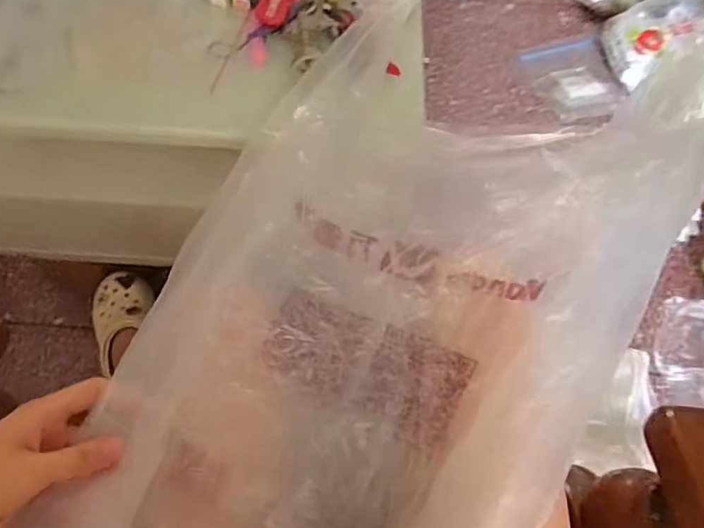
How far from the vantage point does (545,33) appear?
1401 mm

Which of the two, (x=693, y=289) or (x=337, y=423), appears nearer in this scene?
(x=337, y=423)

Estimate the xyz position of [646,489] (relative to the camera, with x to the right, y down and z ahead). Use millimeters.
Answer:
(236, 184, 459)

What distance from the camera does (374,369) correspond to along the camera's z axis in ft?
1.294

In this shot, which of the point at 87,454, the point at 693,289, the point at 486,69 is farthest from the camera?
the point at 486,69

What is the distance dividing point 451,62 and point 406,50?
0.817m

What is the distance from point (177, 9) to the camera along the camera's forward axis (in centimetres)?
57.4

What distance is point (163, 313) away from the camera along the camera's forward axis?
38.0 centimetres

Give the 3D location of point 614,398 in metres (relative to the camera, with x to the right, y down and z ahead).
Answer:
(0.446, 0.234, 0.971)

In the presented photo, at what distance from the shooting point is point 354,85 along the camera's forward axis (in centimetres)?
52.3

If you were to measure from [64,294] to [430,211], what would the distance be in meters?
0.793

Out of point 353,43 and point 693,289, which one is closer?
point 353,43

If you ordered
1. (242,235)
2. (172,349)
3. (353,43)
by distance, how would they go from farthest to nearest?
(353,43)
(242,235)
(172,349)

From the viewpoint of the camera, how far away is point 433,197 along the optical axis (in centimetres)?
43.6

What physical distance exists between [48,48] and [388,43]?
34.0 centimetres

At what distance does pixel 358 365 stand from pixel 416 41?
379 millimetres

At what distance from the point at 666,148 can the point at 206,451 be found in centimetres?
38.7

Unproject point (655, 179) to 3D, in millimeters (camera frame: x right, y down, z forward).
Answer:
(206, -57, 397)

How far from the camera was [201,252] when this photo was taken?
0.406 meters

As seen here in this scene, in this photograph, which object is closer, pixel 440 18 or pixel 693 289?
pixel 693 289

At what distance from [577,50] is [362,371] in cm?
124.4

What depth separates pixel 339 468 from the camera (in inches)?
14.64

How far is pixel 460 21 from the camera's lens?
4.621ft
